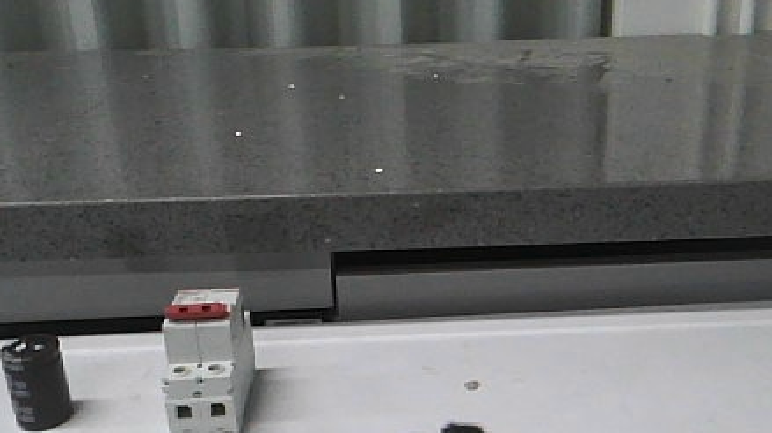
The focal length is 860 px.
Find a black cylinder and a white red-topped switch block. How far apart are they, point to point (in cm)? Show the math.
Black cylinder: pixel (32, 359), depth ~ 46.3 cm
White red-topped switch block: pixel (208, 333), depth ~ 45.2 cm
Difference in the image plane ~ 9.7 cm
Depth difference = 46.3 - 45.2 = 1.1 cm
Straight-line distance = sqrt(difference in the image plane**2 + depth difference**2) = sqrt(9.7**2 + 1.1**2) = 9.8 cm
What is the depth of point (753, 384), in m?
0.509
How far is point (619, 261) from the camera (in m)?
0.598
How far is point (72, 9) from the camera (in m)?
1.049
